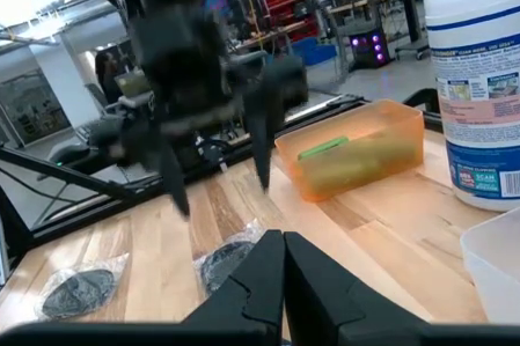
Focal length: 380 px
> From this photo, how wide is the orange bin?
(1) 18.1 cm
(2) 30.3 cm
1
